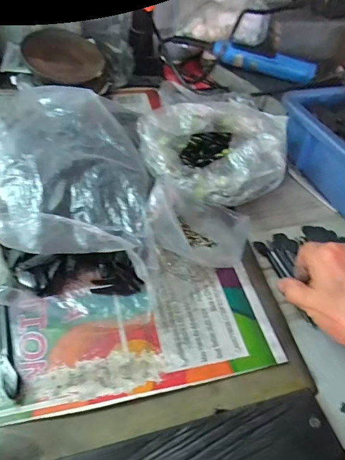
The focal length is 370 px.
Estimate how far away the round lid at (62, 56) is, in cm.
54.4
